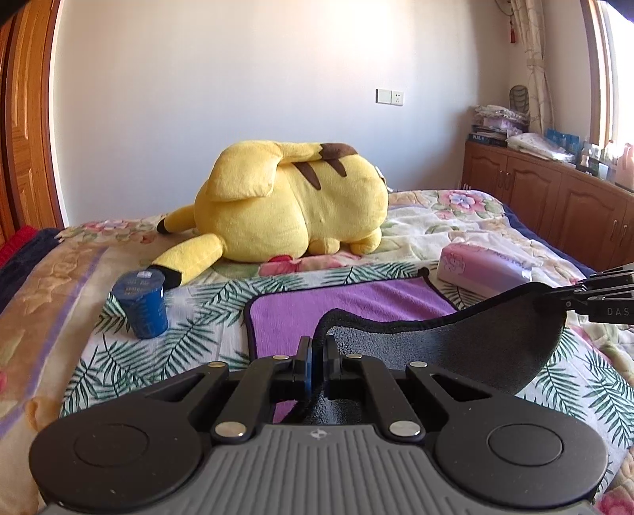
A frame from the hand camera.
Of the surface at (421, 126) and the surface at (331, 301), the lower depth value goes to the surface at (331, 301).
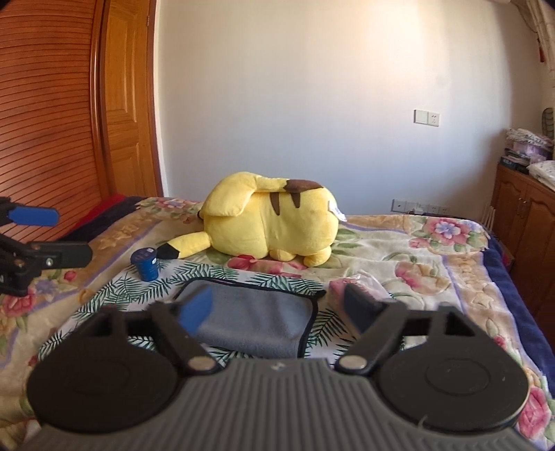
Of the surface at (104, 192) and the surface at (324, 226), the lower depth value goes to the surface at (324, 226).
